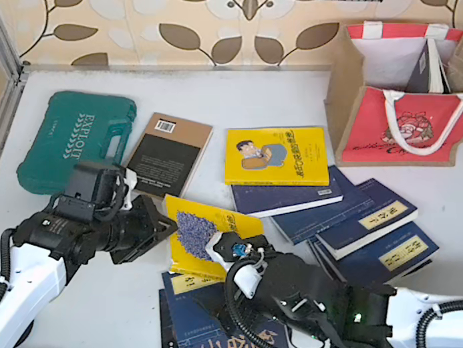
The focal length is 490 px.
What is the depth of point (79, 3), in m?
1.110
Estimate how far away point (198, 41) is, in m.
1.202
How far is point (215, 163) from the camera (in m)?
1.048
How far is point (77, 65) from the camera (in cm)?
125.0
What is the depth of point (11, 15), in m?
1.146
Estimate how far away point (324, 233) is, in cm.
90.3
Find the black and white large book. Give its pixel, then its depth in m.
(431, 75), 0.923 m
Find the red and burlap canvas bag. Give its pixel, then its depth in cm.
(405, 94), 86.2 cm
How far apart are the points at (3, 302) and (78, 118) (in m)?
0.603
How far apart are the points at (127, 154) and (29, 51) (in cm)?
40.8
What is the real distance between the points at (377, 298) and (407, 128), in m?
0.468
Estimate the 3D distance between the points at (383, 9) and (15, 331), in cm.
97.4
